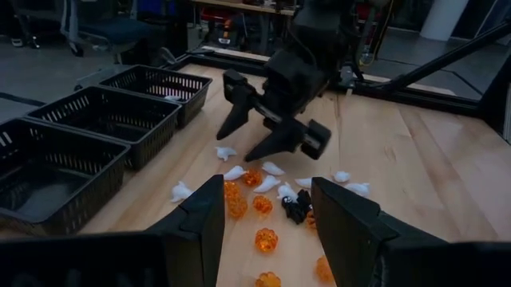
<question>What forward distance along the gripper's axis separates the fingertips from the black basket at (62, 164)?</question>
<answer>186 mm</answer>
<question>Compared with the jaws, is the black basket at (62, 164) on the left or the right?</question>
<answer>left</answer>
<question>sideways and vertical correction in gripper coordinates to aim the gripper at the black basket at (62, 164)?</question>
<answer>left 246 mm / down 72 mm</answer>
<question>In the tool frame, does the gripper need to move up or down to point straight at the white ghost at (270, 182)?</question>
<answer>down</answer>
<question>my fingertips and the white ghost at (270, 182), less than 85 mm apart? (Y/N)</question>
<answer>N</answer>
